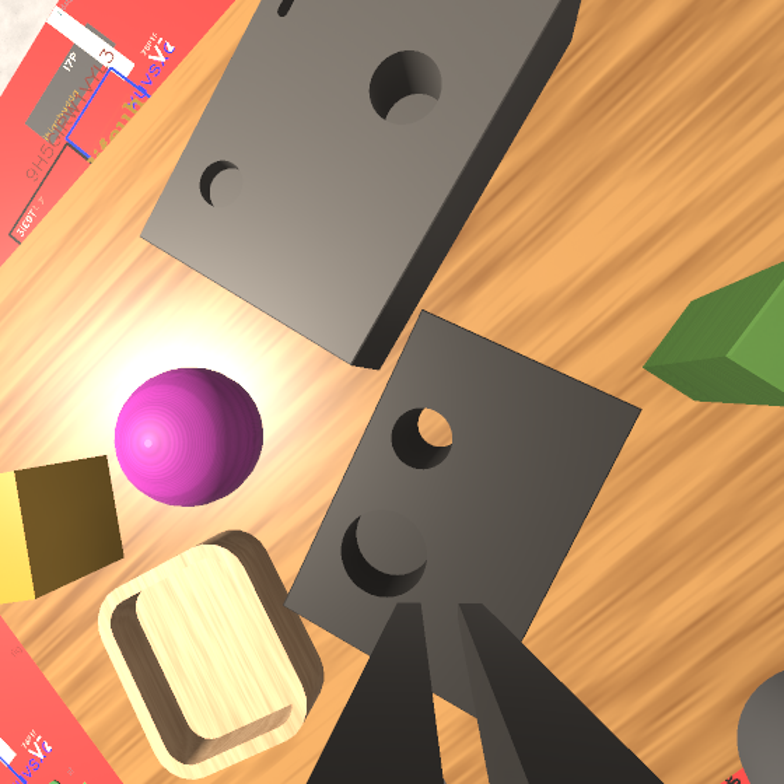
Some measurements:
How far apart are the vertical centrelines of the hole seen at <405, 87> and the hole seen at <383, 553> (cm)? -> 15.4 centimeters.
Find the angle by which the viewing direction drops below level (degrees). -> 80 deg.
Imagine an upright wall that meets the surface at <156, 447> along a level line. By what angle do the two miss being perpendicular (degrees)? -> 8 deg.
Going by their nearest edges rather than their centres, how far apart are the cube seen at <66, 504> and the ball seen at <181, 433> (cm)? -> 3.6 centimeters.
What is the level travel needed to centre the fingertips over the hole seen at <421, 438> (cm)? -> 4.5 centimeters.
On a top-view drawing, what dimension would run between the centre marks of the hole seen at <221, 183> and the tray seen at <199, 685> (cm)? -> 19.2 centimeters.
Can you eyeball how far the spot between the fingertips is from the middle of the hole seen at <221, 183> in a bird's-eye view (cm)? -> 15.8 centimeters.
